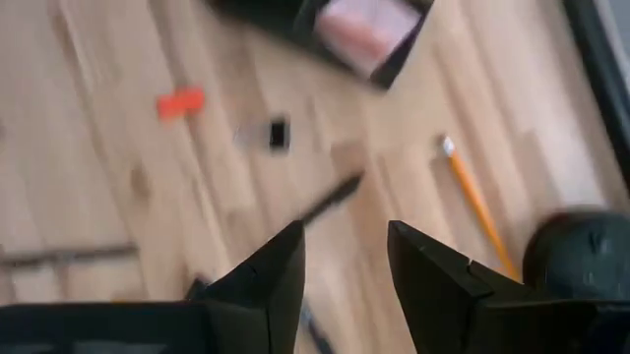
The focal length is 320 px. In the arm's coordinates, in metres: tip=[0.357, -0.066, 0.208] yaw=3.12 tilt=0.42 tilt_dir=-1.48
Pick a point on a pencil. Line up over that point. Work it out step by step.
Pencil: pixel (476, 202)
Where the gripper would land: (342, 209)
Offset right in the picture ≈ 0.136 m
Offset up in the picture ≈ 0.007 m
Picture right, in the arm's axes = (cos(yaw), sin(yaw)) = (cos(3.12), sin(3.12)) = (-1.000, 0.022)
Picture up, in the arm's axes = (-sin(yaw), cos(yaw)) = (-0.022, -1.000)
Move = offset right × picture right + offset up × picture up = 0.136 × (-1.000, 0.022) + 0.007 × (-0.022, -1.000) = (-0.136, -0.004) m
Goal = tip + move = (0.357, -0.066) + (-0.136, -0.004) = (0.221, -0.070) m
Distance to move = √((-0.136)² + (-0.004)²) = 0.136 m
Lined up already (within 0.02 m)? 0.136 ≥ 0.02, so no
